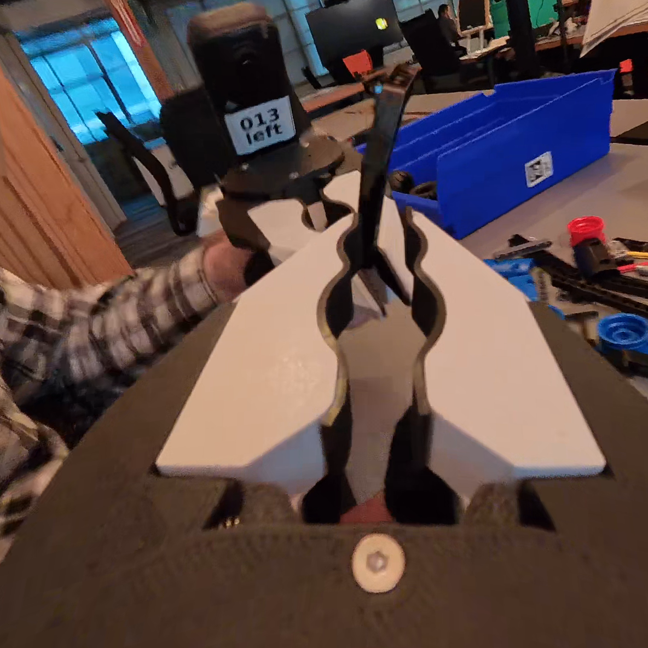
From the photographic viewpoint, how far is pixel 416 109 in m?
1.12

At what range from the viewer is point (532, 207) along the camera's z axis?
0.47 meters

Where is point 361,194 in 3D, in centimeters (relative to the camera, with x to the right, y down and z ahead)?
(1.4, -4.6, 14.5)

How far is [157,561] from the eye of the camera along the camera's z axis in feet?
0.19

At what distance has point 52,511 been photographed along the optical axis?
0.07m

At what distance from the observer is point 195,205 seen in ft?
7.16

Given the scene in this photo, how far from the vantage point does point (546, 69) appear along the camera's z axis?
7.101 ft

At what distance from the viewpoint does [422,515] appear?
0.783ft

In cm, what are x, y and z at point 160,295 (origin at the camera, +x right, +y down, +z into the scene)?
(-12.2, -2.8, 36.3)

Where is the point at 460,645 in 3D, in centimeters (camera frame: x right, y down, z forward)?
(1.4, 3.1, 4.7)

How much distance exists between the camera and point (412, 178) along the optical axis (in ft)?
1.94

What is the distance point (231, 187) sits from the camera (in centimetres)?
24.7
